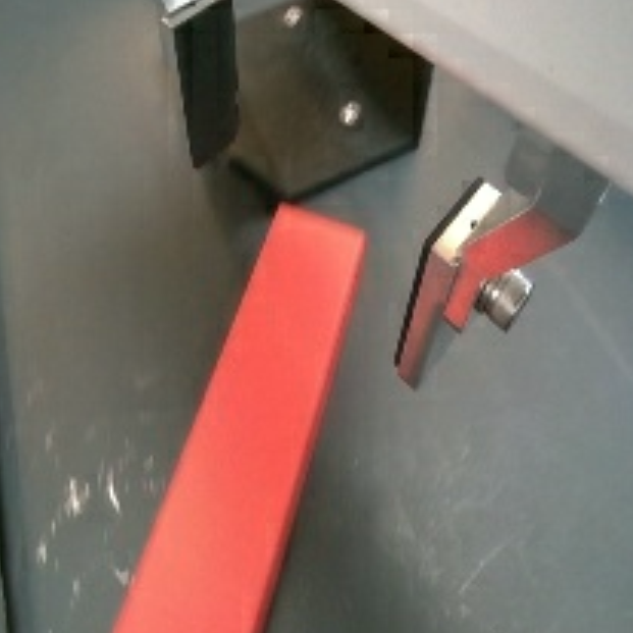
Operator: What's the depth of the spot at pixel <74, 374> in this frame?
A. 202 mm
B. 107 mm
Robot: A. 202 mm
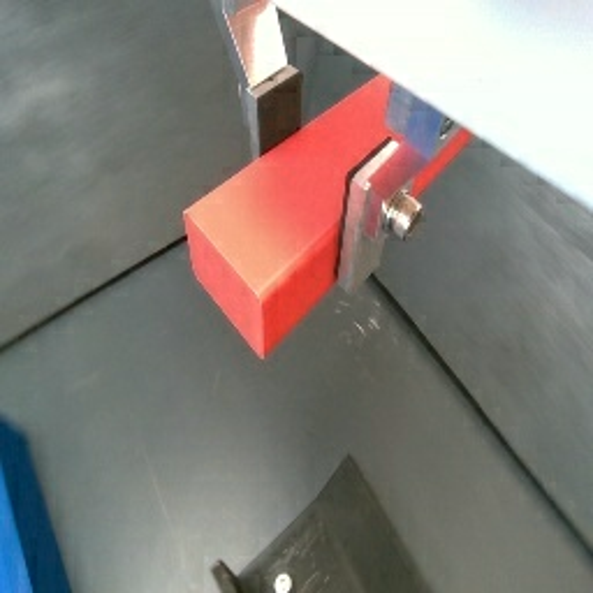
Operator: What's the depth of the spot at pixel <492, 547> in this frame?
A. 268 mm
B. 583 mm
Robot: A. 268 mm
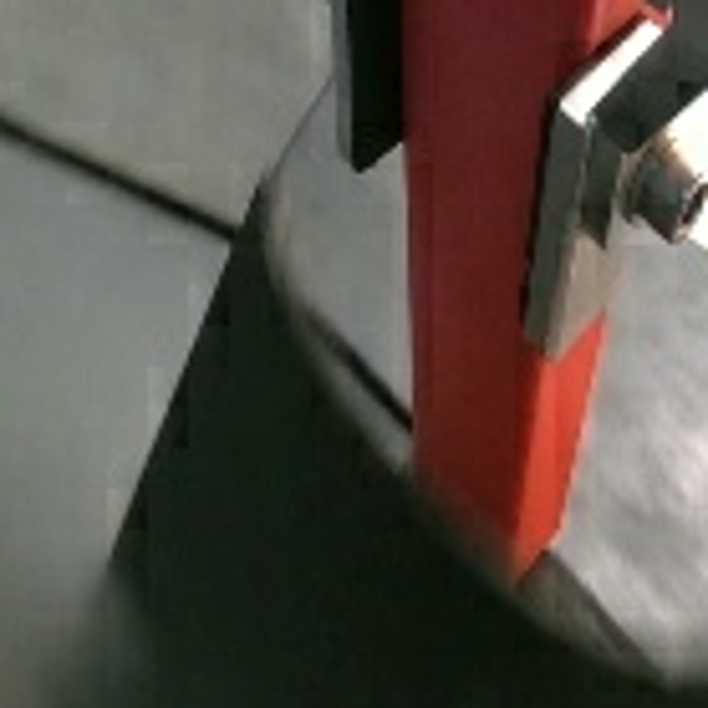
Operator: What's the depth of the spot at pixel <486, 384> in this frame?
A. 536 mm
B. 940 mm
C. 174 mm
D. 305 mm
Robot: C. 174 mm
